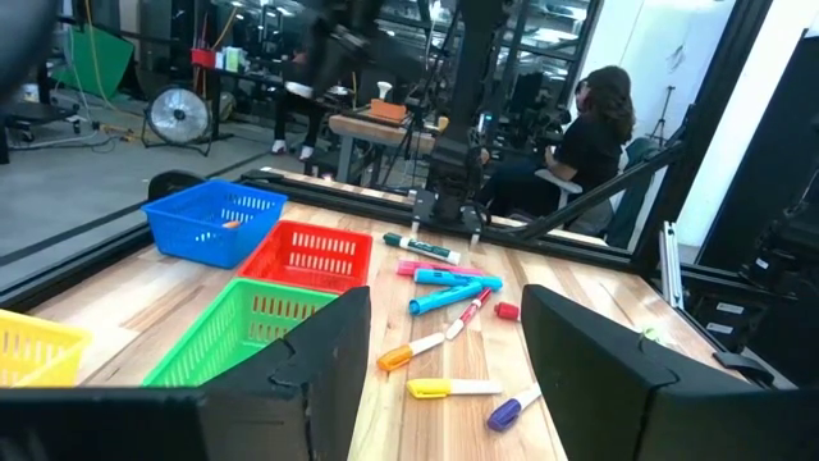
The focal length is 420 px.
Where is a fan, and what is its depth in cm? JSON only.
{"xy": [177, 113], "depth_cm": 351.1}
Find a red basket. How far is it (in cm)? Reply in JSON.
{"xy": [309, 256], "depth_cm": 51.0}
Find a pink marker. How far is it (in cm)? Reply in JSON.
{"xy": [407, 266], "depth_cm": 56.3}
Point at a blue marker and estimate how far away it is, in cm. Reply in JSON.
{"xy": [437, 300], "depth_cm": 48.1}
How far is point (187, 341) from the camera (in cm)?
27.0
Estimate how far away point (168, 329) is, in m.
0.36
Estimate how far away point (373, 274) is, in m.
0.54
